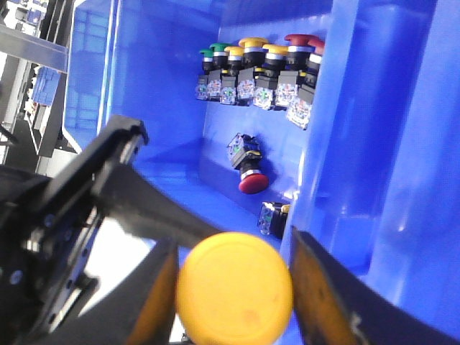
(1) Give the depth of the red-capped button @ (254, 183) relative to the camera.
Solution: Its depth is about 44.7 centimeters.
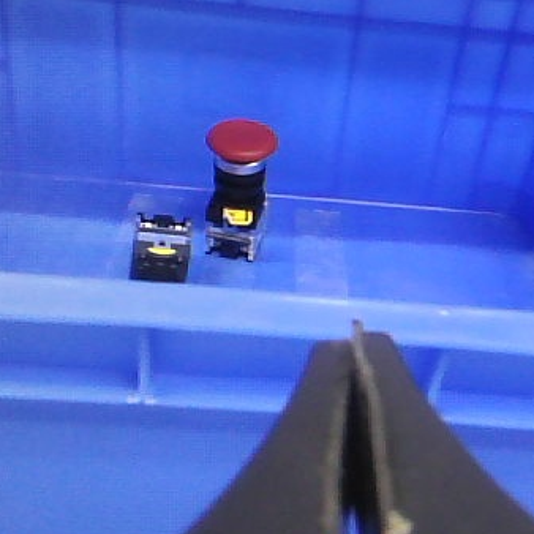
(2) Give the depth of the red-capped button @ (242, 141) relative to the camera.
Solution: Its depth is about 40.9 centimeters.
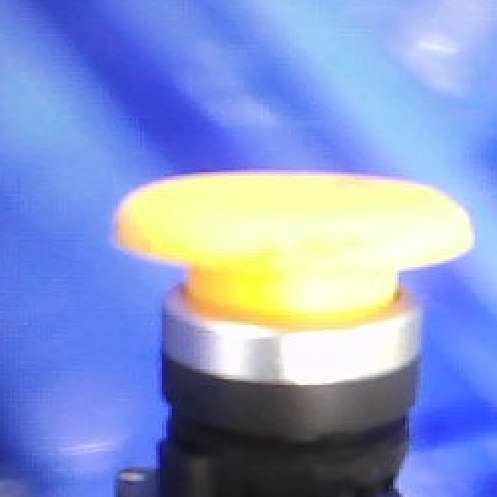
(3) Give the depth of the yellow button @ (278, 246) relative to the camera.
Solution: Its depth is about 9.1 centimeters.
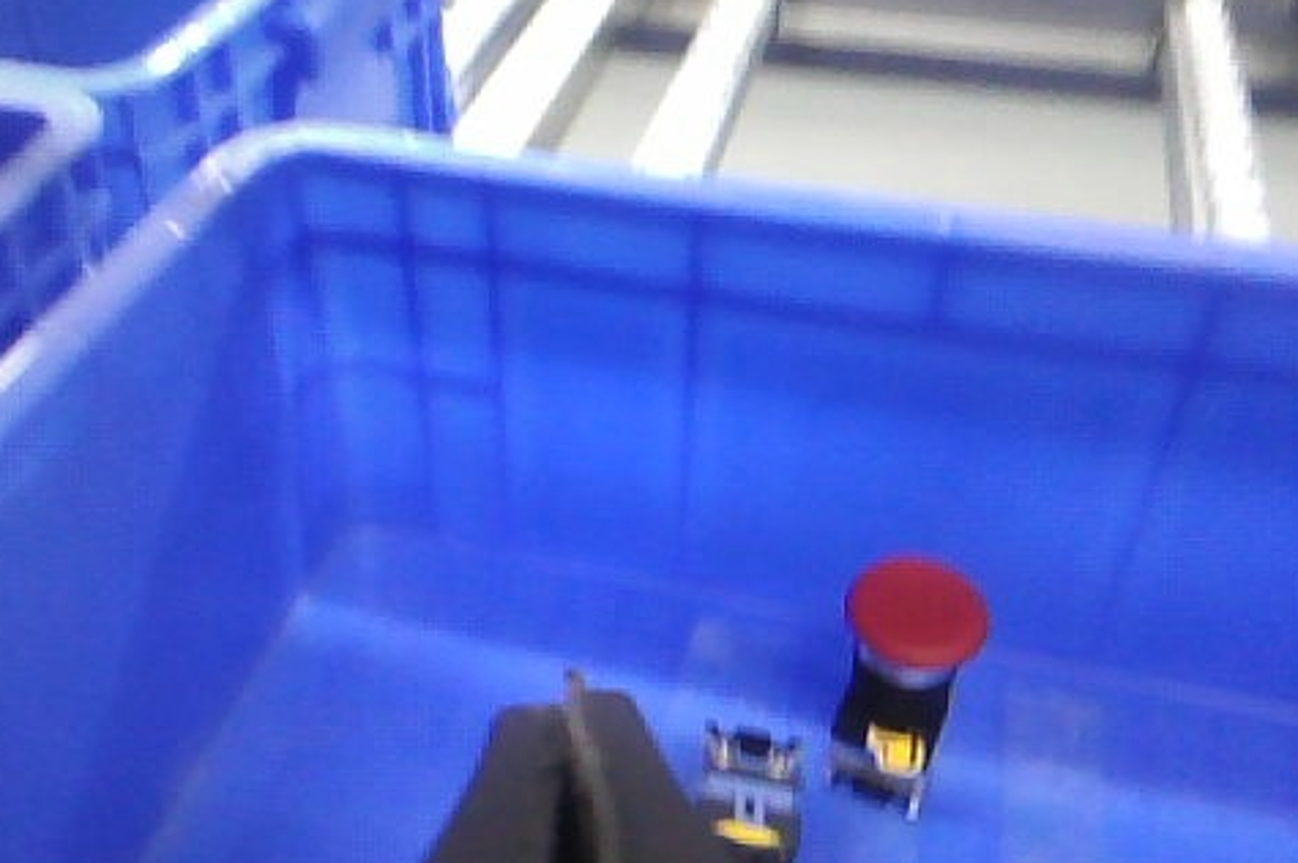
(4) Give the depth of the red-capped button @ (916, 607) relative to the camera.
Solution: Its depth is about 36.0 centimeters.
